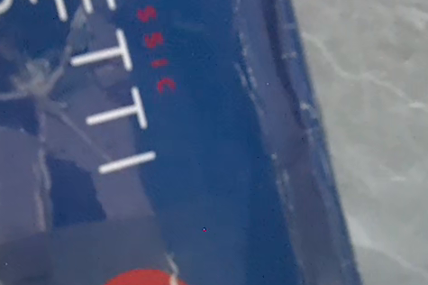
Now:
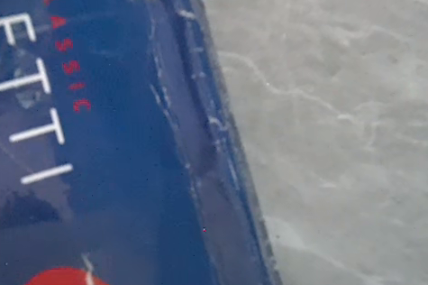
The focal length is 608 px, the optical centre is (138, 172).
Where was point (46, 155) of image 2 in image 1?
[126, 141]
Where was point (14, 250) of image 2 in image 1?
[90, 248]
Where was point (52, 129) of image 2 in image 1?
[133, 111]
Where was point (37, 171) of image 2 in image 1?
[116, 159]
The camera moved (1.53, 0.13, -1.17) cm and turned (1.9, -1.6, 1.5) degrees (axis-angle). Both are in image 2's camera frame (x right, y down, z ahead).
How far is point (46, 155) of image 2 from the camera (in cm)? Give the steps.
Same point in image 1: (126, 141)
Lens distortion: small
With the camera's turn undone = (126, 141) rotated by (-1.9, 1.6, -1.5) degrees = (142, 161)
Disparity in x = 142 - 46 = 96 px
Pixels from centre = 142 - 138 = 4 px
Depth = (focal length * move right - pixels from centre * move ahead) / disparity = (608 * 1.53 - 4 * (-1.17)) / 96 = (930.24 - (-4.68)) / 96 = 934.92 / 96 = 9.7 cm
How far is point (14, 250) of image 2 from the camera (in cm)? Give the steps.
Same point in image 1: (90, 248)
Lens distortion: small, but non-square pixels can throw off triangulation
Estimated depth ~ 9.4 cm
